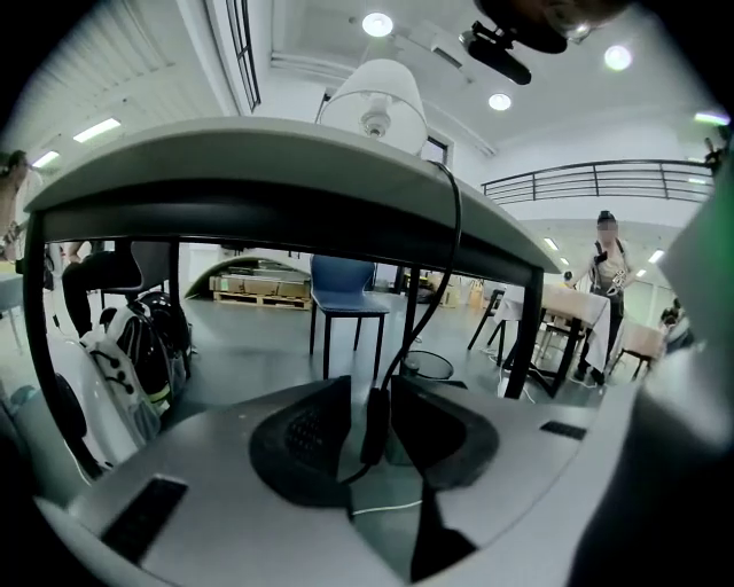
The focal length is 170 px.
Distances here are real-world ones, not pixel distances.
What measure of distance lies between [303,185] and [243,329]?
157.7 centimetres

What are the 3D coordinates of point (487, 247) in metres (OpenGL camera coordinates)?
(0.153, 0.057, -0.197)

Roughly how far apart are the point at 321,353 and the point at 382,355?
0.45 metres

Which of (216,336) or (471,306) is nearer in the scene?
(216,336)

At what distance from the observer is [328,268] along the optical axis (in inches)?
42.44

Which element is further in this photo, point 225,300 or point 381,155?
point 225,300

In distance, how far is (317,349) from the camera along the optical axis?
47.40 inches

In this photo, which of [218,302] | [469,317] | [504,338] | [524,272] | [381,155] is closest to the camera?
[381,155]

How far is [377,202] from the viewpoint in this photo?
12.3 centimetres

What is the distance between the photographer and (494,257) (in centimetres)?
21.9

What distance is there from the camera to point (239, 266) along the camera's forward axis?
1.85 m

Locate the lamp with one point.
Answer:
[372, 92]

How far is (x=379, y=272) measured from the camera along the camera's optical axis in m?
3.85

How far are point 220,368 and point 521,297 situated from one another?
1.98m

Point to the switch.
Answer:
(372, 429)

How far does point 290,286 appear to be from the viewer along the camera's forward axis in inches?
77.03

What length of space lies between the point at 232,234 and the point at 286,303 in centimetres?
204.6

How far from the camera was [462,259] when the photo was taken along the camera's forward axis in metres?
0.21

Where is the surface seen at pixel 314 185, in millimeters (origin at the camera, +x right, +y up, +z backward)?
(-36, 70, -102)
